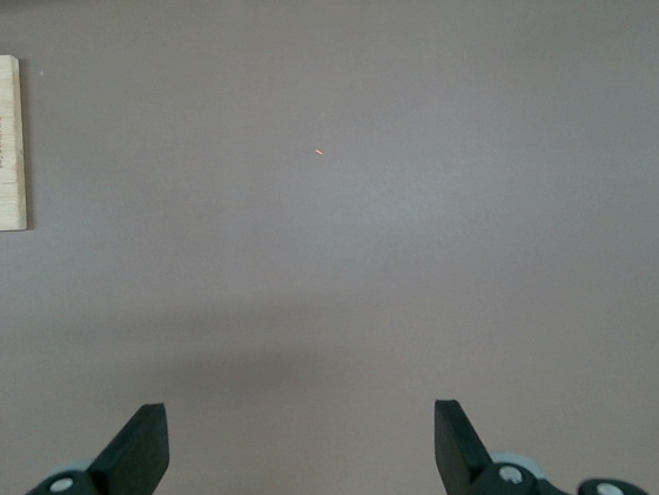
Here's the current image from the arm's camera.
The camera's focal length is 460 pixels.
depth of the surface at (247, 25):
63.5 cm
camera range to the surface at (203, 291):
63.6 cm
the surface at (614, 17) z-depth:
63.3 cm
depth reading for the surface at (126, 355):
63.7 cm
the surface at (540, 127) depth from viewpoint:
63.4 cm
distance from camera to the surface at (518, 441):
63.5 cm
